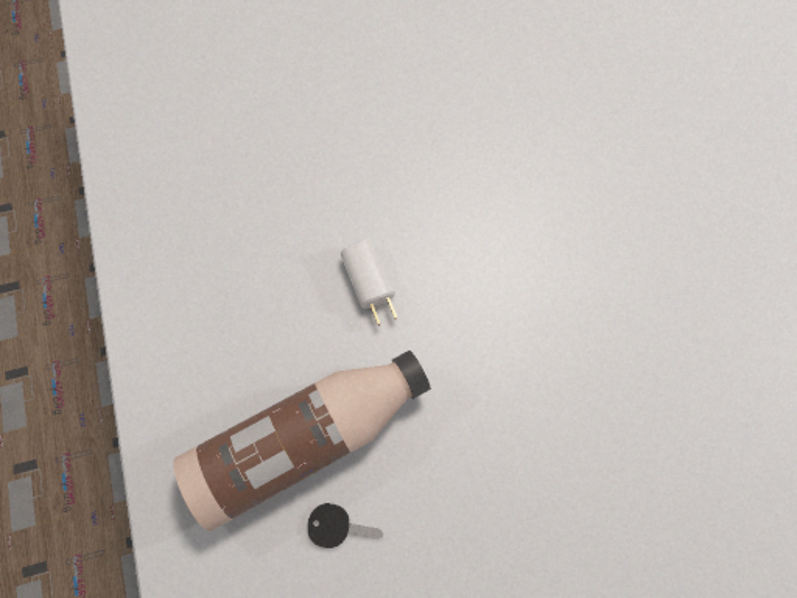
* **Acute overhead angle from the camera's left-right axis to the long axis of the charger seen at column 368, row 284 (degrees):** 68
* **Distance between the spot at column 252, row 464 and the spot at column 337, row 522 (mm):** 75
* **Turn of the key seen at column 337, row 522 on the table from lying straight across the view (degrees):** 11
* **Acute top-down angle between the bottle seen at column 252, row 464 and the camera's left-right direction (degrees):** 29
